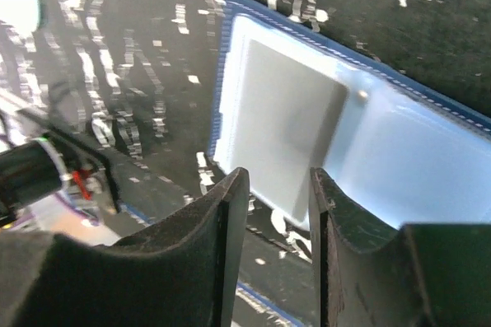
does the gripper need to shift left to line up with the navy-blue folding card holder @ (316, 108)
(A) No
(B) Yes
A

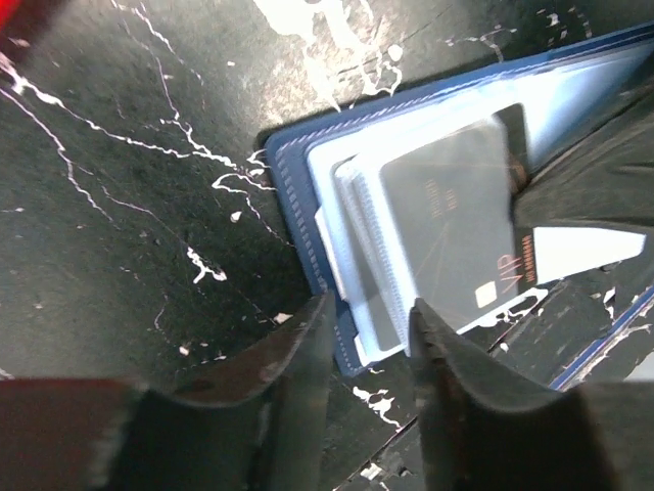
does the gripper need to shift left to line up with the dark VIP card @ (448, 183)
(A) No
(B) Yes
A

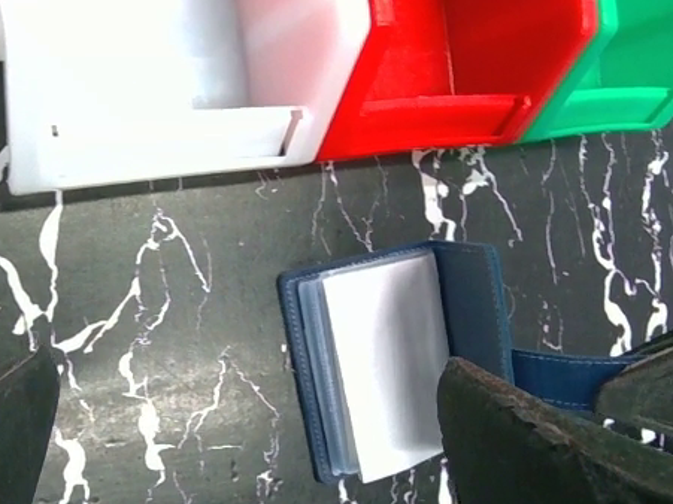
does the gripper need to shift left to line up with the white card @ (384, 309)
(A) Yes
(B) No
B

